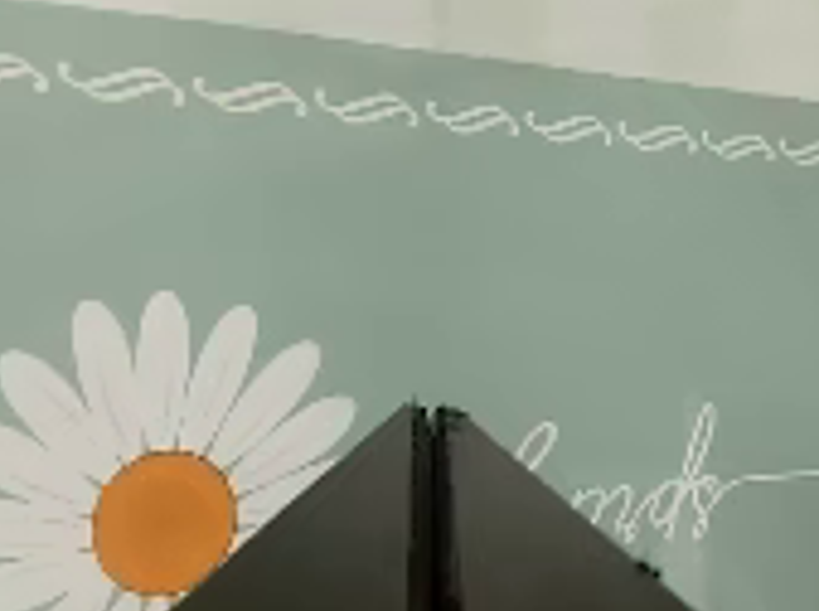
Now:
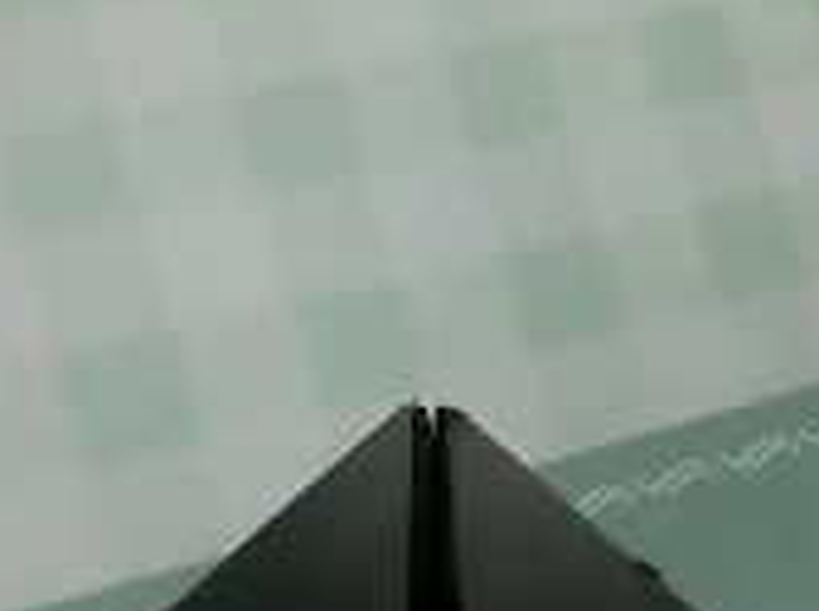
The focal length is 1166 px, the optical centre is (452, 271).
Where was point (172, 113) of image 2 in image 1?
out of view
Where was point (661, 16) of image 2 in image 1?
out of view
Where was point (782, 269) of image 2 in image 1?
out of view
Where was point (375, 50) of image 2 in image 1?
out of view
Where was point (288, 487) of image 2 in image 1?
out of view
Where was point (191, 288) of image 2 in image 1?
out of view
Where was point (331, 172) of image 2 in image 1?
out of view
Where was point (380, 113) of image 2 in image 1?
out of view
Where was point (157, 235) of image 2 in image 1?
out of view
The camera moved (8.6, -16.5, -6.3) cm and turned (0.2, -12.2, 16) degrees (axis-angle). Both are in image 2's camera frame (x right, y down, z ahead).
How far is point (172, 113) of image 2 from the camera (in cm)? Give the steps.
In image 1: out of view, so can't triangulate
Depth: about 40.6 cm
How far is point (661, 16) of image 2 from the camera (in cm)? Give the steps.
In image 1: out of view, so can't triangulate
Depth: about 46.6 cm
